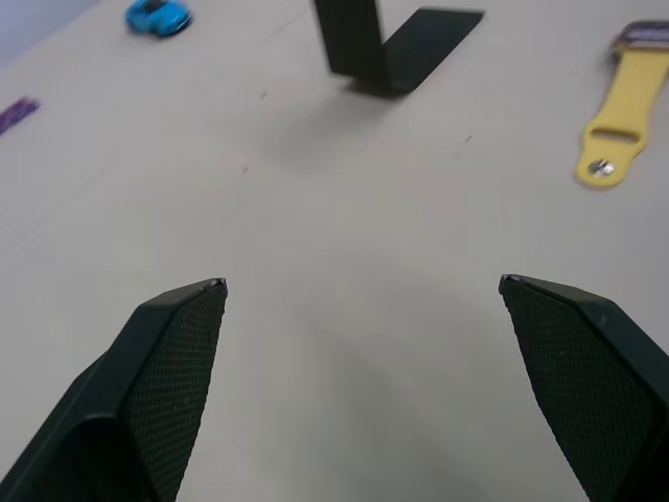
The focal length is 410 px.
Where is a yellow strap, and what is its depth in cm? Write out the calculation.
Pixel: (623, 115)
Edges: (603, 106), (648, 129)
Apparent size = √((648 - 603)² + (129 - 106)²) = 51 px
True size ≈ 2.5 cm
Distance from the camera = focal length × true size / apparent size = 410 × 2.5 / 51 = 20.1 cm
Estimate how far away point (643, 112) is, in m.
0.21
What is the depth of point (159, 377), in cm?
6.5
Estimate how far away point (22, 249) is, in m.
0.30
